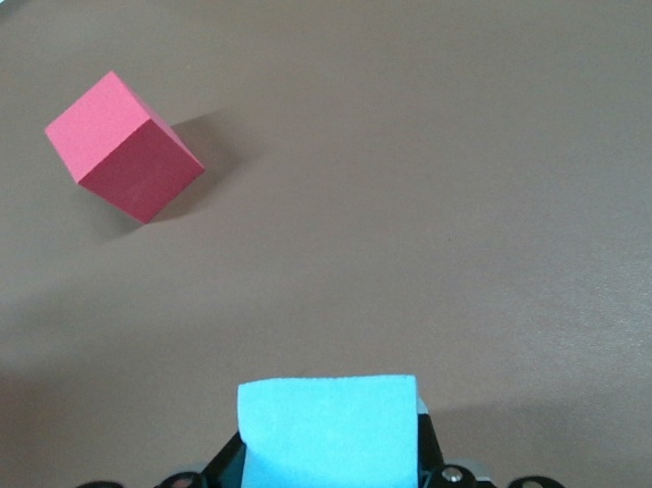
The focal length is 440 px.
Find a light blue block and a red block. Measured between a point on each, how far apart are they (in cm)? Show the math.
Light blue block: at (329, 477), depth ≈ 12.7 cm
Red block: at (119, 152), depth ≈ 26.1 cm
Gap in the image plane ≈ 19.0 cm
Depth gap = 26.1 − 12.7 = 13.4 cm
Straight-line distance = √(gap in the image plane² + depth gap²) = √(19.0² + 13.4²) = 23.2 cm
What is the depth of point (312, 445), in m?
0.130
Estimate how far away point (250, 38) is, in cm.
35.0
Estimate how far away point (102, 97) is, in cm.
27.7
